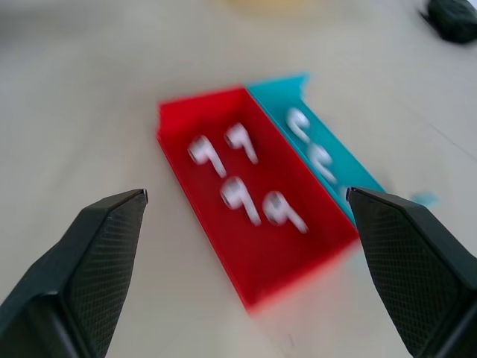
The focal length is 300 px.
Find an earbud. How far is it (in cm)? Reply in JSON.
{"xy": [234, 192], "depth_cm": 22.2}
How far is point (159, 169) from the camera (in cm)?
24.0
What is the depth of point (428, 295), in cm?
6.3
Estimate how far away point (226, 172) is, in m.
0.243
